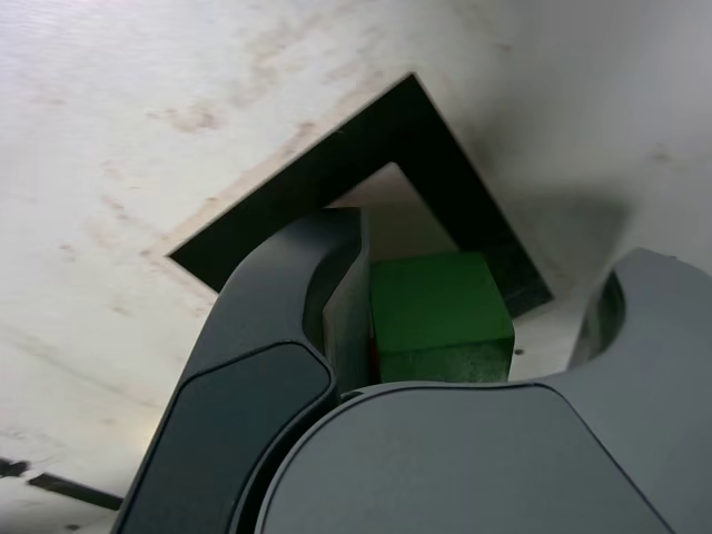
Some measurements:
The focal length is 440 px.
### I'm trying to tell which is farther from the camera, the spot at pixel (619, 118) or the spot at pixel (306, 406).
The spot at pixel (619, 118)

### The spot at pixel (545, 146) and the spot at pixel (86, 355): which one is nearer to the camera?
The spot at pixel (545, 146)

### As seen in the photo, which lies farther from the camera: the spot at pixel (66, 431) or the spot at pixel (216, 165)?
The spot at pixel (66, 431)

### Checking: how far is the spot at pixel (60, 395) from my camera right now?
19.0 centimetres

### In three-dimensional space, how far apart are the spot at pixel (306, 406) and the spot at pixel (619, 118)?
12.0 centimetres

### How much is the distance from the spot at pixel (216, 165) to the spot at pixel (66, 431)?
17.0 centimetres

